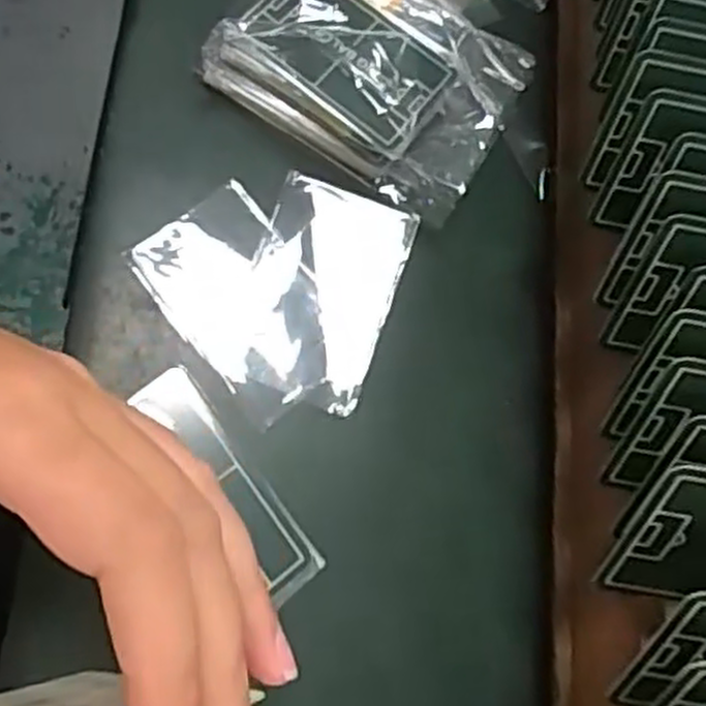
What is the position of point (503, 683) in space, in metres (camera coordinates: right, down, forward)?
(0.047, 0.105, 0.308)

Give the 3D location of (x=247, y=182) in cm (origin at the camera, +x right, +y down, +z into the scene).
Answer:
(-4.5, -7.3, 32.9)

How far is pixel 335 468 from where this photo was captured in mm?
317

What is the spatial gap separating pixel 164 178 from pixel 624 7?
7.41 inches

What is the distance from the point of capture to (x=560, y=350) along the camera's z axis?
1.059 feet

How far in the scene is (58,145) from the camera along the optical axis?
3.558 feet

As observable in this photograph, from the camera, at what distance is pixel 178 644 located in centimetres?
16.6

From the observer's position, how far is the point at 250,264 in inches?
12.74

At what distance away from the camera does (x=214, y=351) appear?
1.030 ft

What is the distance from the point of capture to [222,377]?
1.028 ft

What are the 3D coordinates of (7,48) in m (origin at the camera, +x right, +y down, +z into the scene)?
(-0.544, -0.478, 1.153)

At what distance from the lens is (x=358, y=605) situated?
307 mm

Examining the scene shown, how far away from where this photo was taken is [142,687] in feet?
0.536
